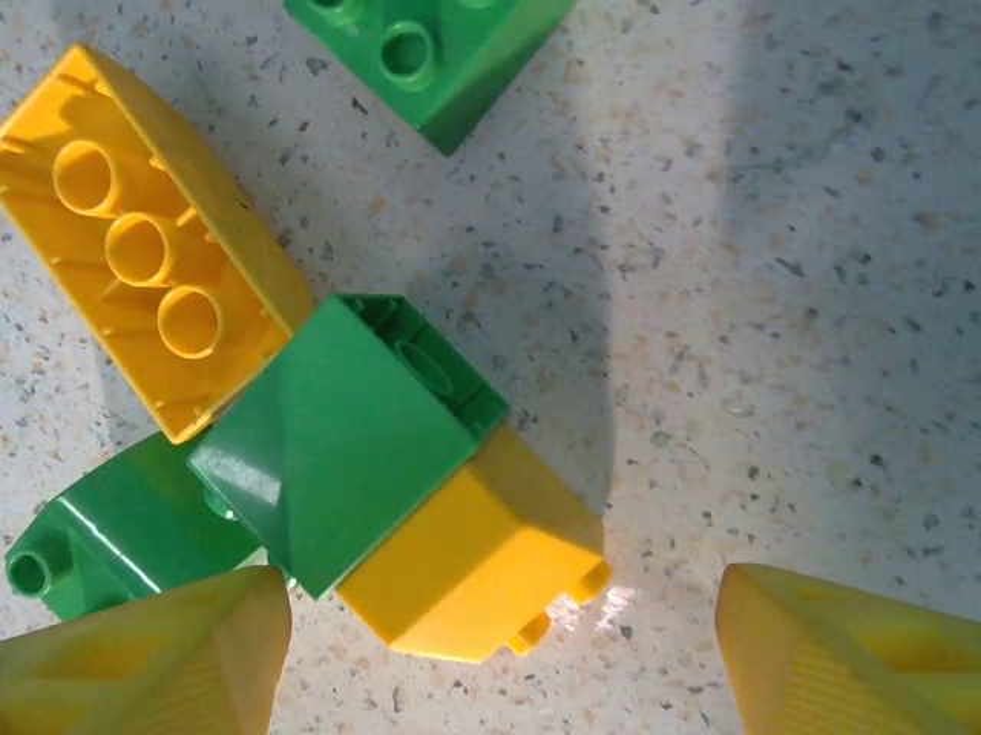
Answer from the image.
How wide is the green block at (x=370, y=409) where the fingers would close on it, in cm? 3.1 centimeters
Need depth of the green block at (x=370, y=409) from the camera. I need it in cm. 8.9 centimeters
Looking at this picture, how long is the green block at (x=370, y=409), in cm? 4.7 centimeters
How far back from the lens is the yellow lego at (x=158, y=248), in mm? 108 millimeters
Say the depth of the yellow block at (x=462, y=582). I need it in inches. 3.5 inches
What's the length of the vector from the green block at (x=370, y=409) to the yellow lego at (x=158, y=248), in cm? 5.4 centimeters
